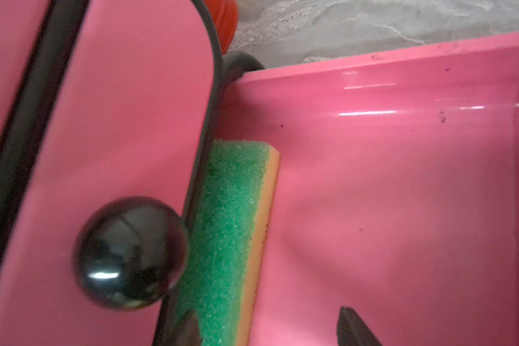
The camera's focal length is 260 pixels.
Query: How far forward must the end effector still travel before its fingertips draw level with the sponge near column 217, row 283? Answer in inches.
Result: 1.3 in in the pointing direction.
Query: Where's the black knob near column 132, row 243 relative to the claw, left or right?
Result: Going by the photo, left.
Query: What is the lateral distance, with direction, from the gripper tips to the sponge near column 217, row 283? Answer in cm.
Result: Roughly 2.8 cm to the left.
